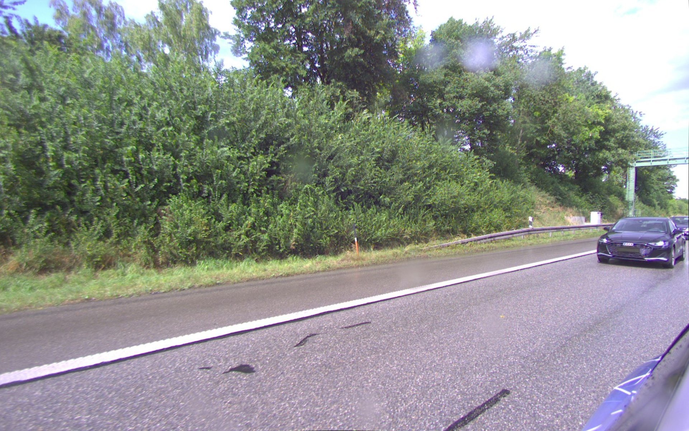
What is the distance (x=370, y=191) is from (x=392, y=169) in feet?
7.03

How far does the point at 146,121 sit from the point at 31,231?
4228 millimetres

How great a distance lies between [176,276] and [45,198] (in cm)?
396

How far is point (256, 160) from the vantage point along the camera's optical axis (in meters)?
11.9

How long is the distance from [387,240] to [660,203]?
76.5 m

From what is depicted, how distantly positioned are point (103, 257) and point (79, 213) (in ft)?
4.67

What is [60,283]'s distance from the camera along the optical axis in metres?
7.69

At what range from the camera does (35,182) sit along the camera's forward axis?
8.29 m

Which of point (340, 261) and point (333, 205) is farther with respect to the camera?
point (333, 205)

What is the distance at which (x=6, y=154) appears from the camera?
7.67 meters

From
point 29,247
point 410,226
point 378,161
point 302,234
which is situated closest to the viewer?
point 29,247

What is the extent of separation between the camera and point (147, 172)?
994 centimetres

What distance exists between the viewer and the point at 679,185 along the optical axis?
7314 centimetres

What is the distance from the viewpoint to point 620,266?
391 inches

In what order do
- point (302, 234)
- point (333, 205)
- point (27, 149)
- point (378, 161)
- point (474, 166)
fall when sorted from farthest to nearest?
point (474, 166) → point (378, 161) → point (333, 205) → point (302, 234) → point (27, 149)

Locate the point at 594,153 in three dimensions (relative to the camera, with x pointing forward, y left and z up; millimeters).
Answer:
(36071, -25764, 5638)

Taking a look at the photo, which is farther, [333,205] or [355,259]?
[333,205]

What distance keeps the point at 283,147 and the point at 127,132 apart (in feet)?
16.9

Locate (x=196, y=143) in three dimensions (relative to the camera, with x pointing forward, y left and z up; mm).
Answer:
(11537, 4630, 2108)

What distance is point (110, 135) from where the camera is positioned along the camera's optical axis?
1052 cm

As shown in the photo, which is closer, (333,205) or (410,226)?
(333,205)

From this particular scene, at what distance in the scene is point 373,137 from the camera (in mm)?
16445

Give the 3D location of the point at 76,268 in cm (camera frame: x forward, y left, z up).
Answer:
(840, 620, -128)
